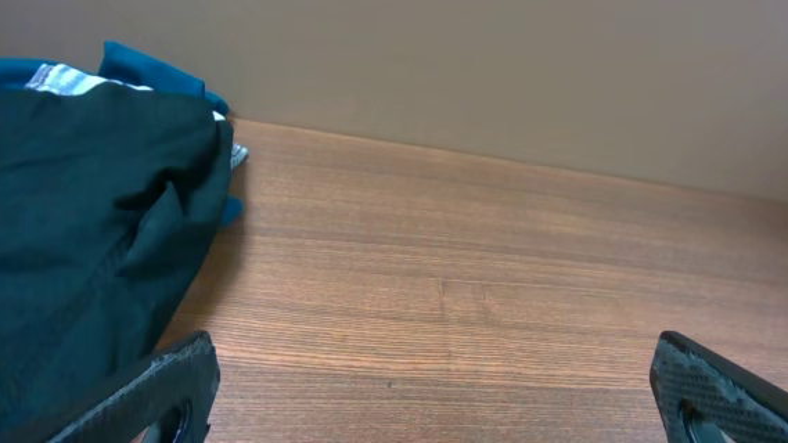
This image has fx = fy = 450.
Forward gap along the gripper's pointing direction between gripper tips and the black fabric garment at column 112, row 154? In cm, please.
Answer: 24.1
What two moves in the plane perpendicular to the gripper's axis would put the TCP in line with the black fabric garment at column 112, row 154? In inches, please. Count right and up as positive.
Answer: (-9.6, -1.8)
